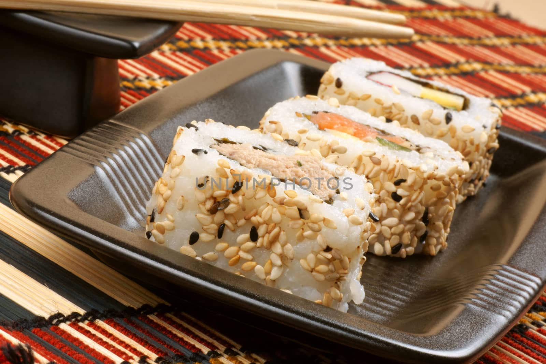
Q1. Relative to the camera, is the tuna filling at pixel (x=284, y=167) farther off than the salmon slice? Return a boolean.
A1. false

Q2. Pixel (x=242, y=9) or pixel (x=144, y=305), which one's closer?
A2. pixel (x=144, y=305)

Q3. How far is the sushi roll at pixel (x=263, y=211) from me, looking through this camera?
A3. roughly 19.9 centimeters

Q4. How far is pixel (x=36, y=244) from where the picture was taken?
A4. roughly 19.7 centimeters

Q5. At what distance from the camera does pixel (x=515, y=277) appear?
A5. roughly 20.6 centimeters

